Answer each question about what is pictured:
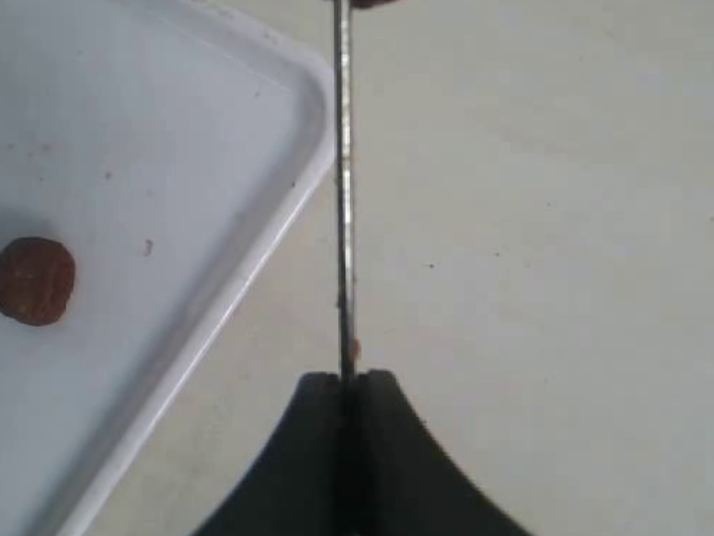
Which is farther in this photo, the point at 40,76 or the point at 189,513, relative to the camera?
the point at 40,76

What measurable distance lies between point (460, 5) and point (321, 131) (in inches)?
2.61

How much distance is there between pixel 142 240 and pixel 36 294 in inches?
1.50

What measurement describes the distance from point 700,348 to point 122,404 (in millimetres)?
177

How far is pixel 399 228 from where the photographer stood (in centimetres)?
22.9

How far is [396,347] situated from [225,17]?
133 millimetres

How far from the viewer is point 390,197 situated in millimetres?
232

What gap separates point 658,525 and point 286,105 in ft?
0.56

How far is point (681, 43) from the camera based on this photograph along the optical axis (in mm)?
226

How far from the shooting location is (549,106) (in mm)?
229

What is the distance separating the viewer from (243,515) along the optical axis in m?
0.08

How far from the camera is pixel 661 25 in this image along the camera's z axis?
22.8 centimetres

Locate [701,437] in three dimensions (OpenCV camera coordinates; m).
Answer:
(0.094, 0.046, 0.202)

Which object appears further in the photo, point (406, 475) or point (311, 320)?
point (311, 320)

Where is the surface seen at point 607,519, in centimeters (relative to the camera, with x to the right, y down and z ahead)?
(6.8, 6.9, 20.2)

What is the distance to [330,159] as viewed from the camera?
0.23m

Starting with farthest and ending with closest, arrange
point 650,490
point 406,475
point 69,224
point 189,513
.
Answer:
point 69,224 → point 189,513 → point 650,490 → point 406,475

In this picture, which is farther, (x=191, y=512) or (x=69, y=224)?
(x=69, y=224)

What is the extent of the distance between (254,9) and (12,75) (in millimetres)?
100

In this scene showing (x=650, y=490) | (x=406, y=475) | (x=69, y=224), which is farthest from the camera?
(x=69, y=224)

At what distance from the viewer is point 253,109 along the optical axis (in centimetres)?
24.7

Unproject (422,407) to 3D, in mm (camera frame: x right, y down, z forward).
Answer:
(20, 42, 217)

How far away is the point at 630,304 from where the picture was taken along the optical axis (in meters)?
0.21
